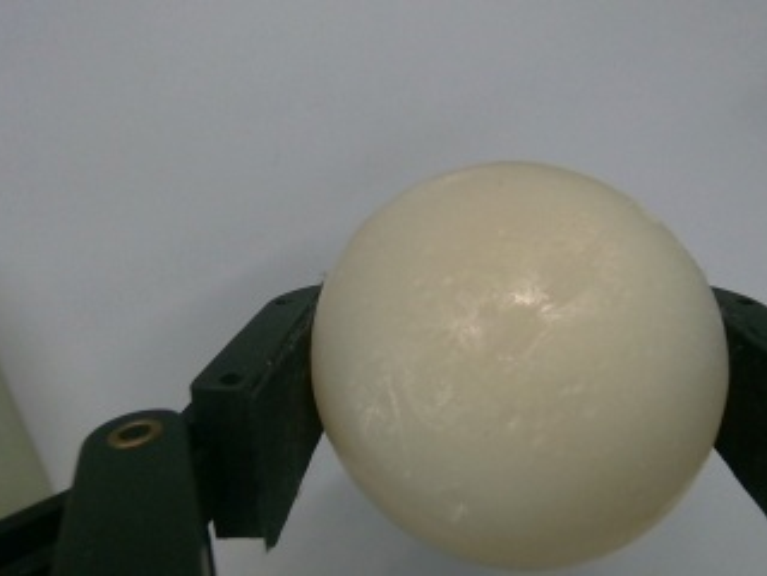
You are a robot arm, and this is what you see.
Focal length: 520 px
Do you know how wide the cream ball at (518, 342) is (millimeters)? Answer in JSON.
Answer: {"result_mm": 61}
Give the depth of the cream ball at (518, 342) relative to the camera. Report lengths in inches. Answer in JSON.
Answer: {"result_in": 2.7}
